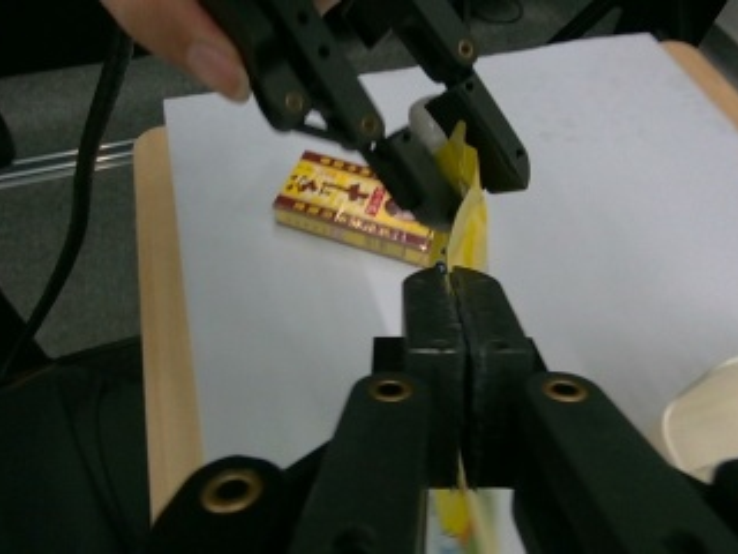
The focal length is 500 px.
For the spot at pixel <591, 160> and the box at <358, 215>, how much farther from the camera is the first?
6.0 cm
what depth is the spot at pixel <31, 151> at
130.3 cm
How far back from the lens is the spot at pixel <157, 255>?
38.1 cm
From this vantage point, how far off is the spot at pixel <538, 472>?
6.6 cm
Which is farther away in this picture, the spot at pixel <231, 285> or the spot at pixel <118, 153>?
the spot at pixel <118, 153>
